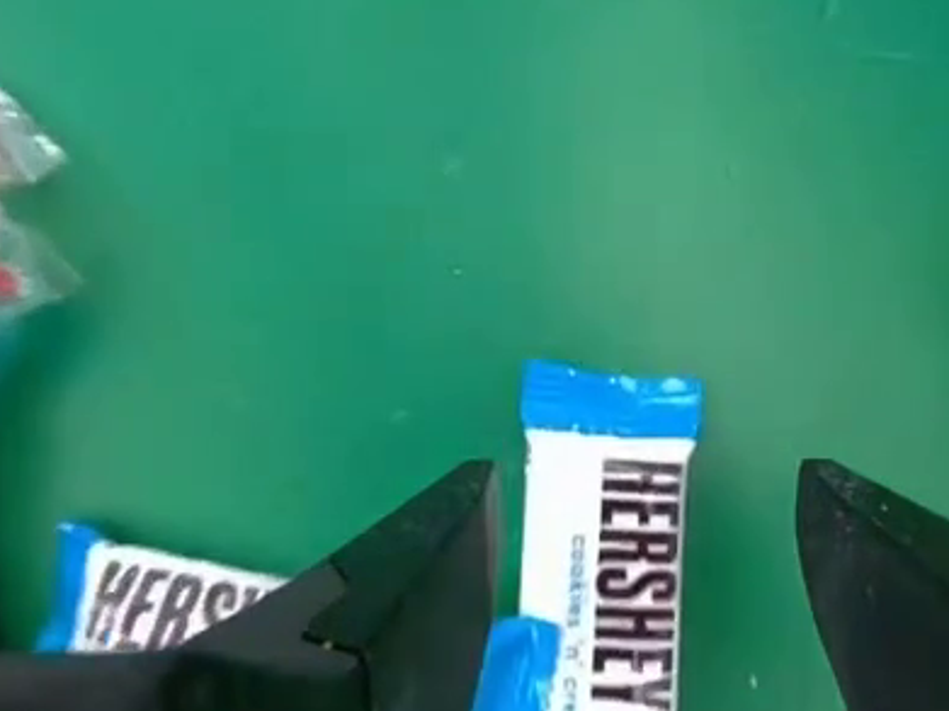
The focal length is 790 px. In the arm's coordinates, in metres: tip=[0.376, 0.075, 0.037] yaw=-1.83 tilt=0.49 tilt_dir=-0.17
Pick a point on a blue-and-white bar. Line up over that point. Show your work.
Blue-and-white bar: pixel (605, 569)
Where the gripper would land: (645, 495)
Offset right in the picture ≈ -0.007 m
Offset up in the picture ≈ -0.013 m
Picture right, in the arm's axes = (cos(yaw), sin(yaw)) = (cos(-1.83), sin(-1.83)) = (-0.256, -0.967)
Picture up, in the arm's axes = (-sin(yaw), cos(yaw)) = (0.967, -0.256)
Move = offset right * picture right + offset up * picture up = -0.007 * (-0.256, -0.967) + (-0.013) * (0.967, -0.256) = (-0.011, 0.010) m
New position = tip + move = (0.376, 0.075) + (-0.011, 0.010) = (0.365, 0.085) m
Length of the move = sqrt((-0.011)^2 + 0.010^2) = 0.015 m
Lined up before moving (within 0.02 m)? 0.015 < 0.02, so yes
